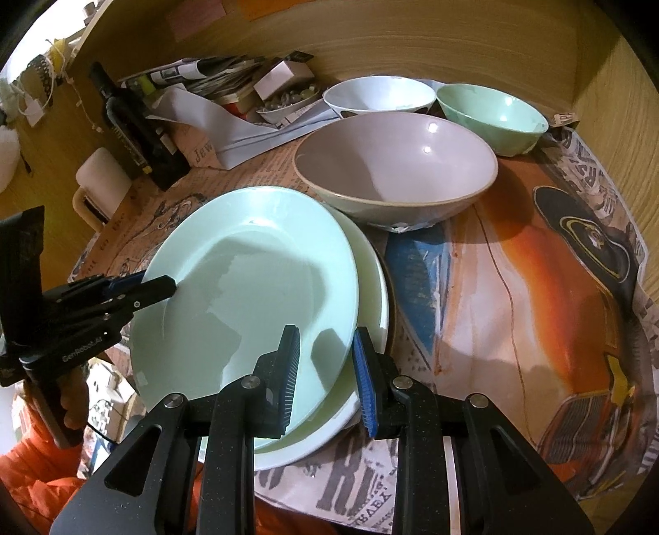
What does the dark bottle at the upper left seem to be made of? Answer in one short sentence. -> It seems to be made of dark glass.
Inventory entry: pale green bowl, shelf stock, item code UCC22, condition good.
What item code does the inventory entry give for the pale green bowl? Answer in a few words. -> UCC22
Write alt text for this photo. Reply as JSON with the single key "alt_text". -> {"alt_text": "Black gripper jaws in front of pale plates and several bowls on a surface covered with printed paper"}
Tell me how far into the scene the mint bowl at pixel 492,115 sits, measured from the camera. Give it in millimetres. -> 233 mm.
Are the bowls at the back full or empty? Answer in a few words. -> The three clear ones look empty
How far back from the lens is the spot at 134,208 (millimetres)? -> 359 mm.
